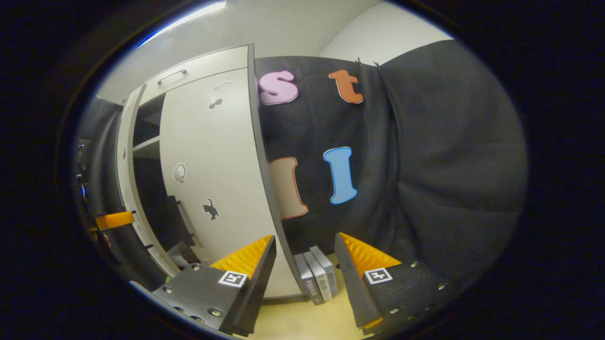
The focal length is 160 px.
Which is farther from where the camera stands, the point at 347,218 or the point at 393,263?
the point at 347,218

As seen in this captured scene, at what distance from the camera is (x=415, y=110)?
55.8 cm

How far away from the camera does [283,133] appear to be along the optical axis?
600 mm

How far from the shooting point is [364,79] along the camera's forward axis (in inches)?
26.37

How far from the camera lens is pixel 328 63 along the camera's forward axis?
2.140 feet

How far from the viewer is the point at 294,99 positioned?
0.602 m

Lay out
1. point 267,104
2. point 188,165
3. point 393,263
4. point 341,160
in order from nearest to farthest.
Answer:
point 393,263, point 188,165, point 267,104, point 341,160

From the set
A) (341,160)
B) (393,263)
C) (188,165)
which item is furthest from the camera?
(341,160)

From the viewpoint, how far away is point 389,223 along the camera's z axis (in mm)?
752

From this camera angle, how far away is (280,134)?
1.963 ft

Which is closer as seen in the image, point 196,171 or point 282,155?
point 196,171

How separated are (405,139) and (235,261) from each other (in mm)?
836

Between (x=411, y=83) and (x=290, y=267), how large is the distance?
3.480ft

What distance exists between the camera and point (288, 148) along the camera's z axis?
61.1 centimetres

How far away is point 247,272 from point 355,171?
0.673 metres

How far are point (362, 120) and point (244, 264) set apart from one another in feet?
2.520

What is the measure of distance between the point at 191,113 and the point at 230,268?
358mm

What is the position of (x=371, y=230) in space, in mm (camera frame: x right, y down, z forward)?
(385, 367, 746)

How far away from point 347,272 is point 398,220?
833 mm

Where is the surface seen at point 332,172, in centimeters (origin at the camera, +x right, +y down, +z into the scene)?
(13.0, -0.5, 65.7)

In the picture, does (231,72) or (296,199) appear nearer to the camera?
(231,72)

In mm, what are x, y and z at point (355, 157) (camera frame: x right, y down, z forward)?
(243, -80, 673)

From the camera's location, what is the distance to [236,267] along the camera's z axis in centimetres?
7.9
